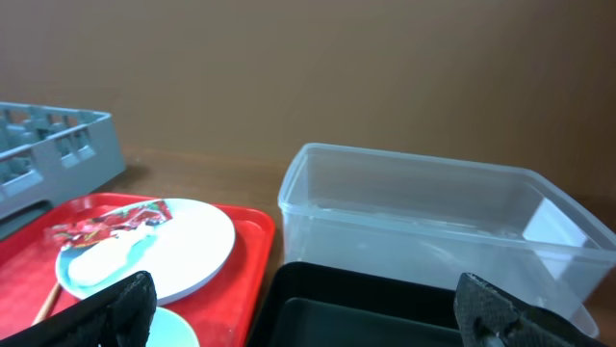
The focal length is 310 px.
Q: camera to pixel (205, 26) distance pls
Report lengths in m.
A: 0.545 m
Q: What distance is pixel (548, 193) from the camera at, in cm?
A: 37.1 cm
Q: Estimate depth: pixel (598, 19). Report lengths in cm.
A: 47.2 cm
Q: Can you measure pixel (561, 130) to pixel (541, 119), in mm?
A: 44 mm
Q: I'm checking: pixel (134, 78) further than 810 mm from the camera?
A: No
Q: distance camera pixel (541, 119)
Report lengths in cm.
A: 54.2 cm
